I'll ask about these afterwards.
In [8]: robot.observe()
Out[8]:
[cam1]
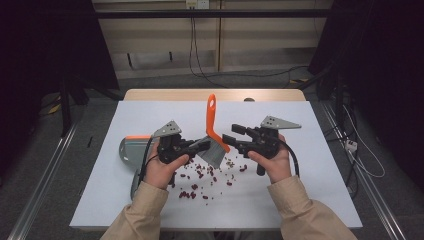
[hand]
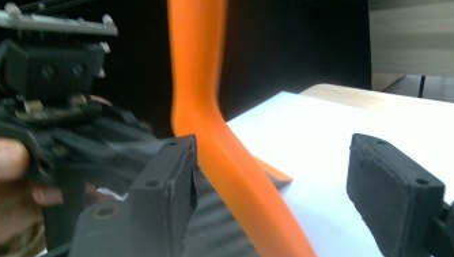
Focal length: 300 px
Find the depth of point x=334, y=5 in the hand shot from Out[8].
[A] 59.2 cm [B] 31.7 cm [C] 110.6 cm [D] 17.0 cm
[C] 110.6 cm
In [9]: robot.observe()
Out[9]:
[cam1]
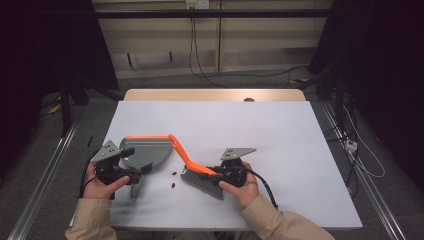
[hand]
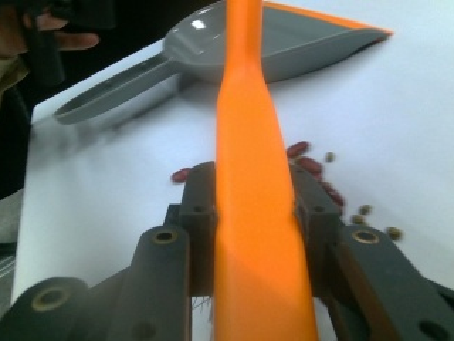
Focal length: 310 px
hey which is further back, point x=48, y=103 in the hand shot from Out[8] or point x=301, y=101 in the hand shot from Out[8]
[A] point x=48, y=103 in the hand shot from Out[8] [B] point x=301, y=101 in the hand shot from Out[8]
[B] point x=301, y=101 in the hand shot from Out[8]
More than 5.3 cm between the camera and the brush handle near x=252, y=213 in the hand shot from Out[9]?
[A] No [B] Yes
[B] Yes
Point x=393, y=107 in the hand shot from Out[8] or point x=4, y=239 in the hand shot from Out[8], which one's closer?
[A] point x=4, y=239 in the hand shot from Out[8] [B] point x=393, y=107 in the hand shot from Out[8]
[A] point x=4, y=239 in the hand shot from Out[8]
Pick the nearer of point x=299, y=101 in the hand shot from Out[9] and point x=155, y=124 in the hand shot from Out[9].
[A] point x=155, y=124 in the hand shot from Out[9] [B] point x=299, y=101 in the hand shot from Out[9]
[B] point x=299, y=101 in the hand shot from Out[9]
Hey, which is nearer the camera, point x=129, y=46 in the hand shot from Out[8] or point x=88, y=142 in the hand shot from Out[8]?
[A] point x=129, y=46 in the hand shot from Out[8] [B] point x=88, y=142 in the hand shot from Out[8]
[B] point x=88, y=142 in the hand shot from Out[8]
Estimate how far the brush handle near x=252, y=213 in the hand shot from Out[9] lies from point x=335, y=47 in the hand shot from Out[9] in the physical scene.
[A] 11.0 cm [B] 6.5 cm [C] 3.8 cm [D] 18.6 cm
[D] 18.6 cm
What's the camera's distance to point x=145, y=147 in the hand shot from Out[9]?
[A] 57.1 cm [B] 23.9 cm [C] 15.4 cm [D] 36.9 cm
[B] 23.9 cm
